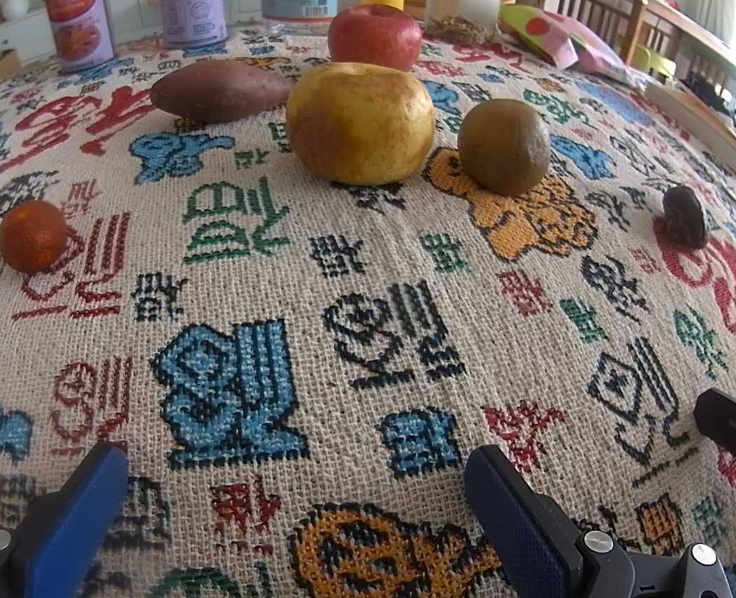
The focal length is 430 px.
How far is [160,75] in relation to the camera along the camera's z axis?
28.8 cm

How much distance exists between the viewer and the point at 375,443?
115 mm

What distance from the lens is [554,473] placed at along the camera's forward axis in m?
0.114

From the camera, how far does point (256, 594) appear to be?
0.084 m

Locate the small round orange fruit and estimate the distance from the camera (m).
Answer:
(33, 226), 0.127 m

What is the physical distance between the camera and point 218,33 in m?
0.334

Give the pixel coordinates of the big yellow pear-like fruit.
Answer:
(361, 123)

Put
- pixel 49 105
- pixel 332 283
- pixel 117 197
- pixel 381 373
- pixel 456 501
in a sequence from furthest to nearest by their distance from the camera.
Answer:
pixel 49 105 > pixel 117 197 > pixel 332 283 > pixel 381 373 > pixel 456 501

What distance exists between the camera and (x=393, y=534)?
0.099 m

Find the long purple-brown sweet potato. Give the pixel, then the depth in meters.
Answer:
(221,90), 0.205 meters

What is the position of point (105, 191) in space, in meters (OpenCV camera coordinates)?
(-0.126, -0.056, 0.179)

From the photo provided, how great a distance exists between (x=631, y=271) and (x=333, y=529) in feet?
0.585

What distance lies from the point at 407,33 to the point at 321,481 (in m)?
0.279

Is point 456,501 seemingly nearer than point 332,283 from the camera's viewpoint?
Yes

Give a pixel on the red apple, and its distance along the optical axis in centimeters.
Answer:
(374,38), 25.1 centimeters

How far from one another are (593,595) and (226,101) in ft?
0.821

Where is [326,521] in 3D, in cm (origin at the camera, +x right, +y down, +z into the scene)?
(-0.9, 5.6, 9.9)

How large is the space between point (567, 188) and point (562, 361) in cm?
12.8

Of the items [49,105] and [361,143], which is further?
[49,105]

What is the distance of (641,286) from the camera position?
0.584 feet

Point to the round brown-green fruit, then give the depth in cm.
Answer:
(505, 147), 18.5 cm

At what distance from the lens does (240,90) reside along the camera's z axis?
211mm
